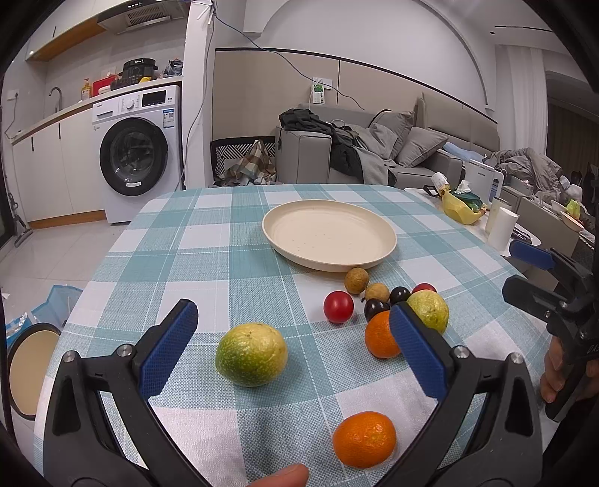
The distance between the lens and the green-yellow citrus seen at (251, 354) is 5.9 in.
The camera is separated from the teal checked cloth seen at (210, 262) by 12.8 in.
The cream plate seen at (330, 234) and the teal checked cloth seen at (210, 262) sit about 8.1 in from each other.
